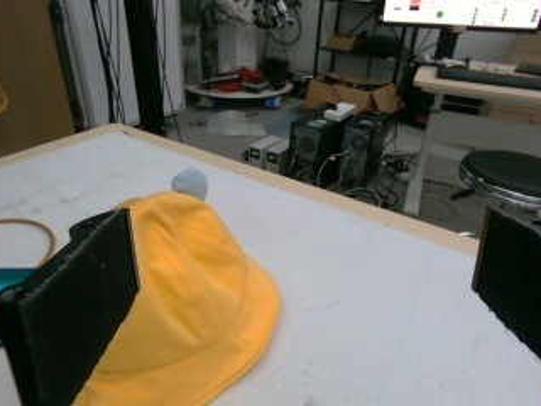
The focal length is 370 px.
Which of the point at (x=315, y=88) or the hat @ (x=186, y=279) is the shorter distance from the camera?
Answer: hat @ (x=186, y=279)
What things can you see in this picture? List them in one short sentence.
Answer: There is a yellow hat on a white table, with computer towers, cables, a cardboard box, a stool, a keyboard and a monitor behind it.
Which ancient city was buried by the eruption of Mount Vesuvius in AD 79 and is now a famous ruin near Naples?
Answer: The city was Pompeii.
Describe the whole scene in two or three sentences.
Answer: A gripper with two black fingers is over a white table, with a yellow hat near the left finger. Behind the table is a cluttered workspace with computer equipment and cables on the floor. A desk with a lit screen and a dark stool stand on the right.
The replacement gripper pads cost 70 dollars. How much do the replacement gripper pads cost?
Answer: 70 dollars
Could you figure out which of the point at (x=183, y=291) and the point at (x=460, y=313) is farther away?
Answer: point at (x=460, y=313)
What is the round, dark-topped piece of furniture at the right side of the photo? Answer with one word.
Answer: Stool
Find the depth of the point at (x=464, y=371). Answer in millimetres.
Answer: 329
